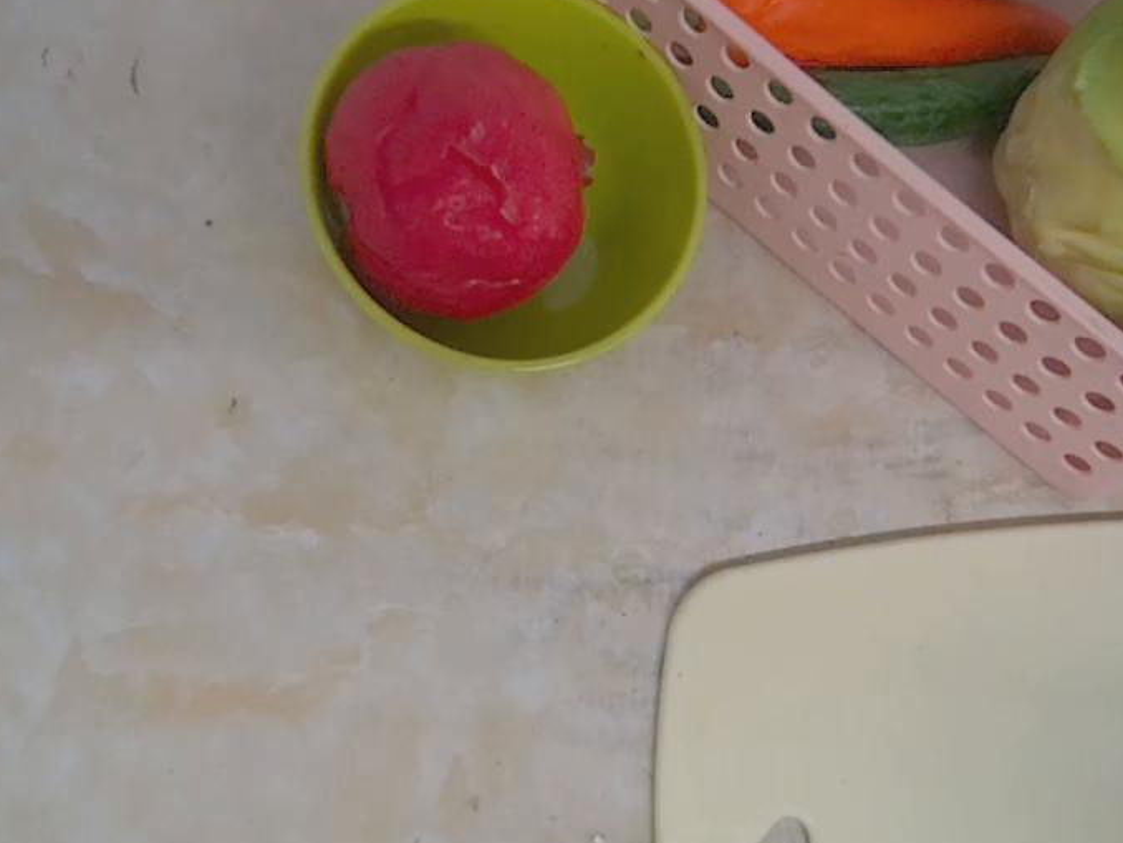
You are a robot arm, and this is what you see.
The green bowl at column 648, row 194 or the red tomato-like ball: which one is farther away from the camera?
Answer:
green bowl
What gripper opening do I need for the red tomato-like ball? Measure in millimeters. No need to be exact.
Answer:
64
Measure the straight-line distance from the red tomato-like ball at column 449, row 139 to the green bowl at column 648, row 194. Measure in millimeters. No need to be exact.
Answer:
71
